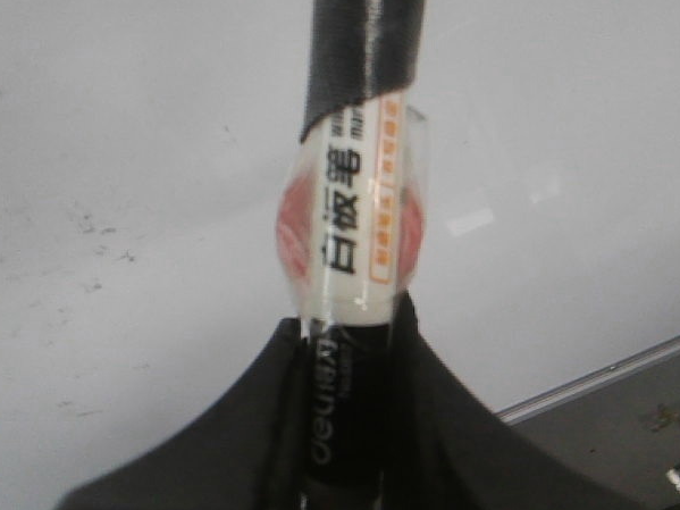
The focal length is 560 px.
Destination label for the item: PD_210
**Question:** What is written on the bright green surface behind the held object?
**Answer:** The surface is whitish-grey, not green, and only has dark smudges.

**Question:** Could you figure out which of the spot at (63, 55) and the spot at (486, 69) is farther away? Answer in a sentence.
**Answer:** It's the spot at (486, 69).

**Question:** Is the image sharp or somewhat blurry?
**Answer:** The image is somewhat blurry and grainy.

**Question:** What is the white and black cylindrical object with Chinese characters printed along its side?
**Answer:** It is a whiteboard marker.

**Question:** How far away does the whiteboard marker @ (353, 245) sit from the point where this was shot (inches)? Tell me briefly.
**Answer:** Maybe 3.8 in.

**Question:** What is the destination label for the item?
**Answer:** PD_210

